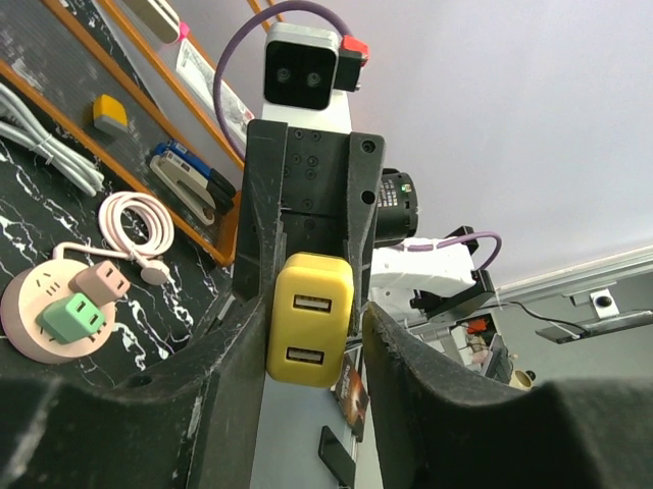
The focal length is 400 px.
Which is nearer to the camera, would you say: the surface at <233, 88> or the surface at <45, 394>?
The surface at <45, 394>

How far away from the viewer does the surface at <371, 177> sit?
About 22.0 centimeters

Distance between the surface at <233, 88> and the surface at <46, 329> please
About 51.5 centimeters

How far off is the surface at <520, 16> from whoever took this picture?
About 61.6 centimeters

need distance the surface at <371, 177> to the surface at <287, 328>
About 11.7 centimeters

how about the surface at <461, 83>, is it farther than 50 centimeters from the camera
Yes

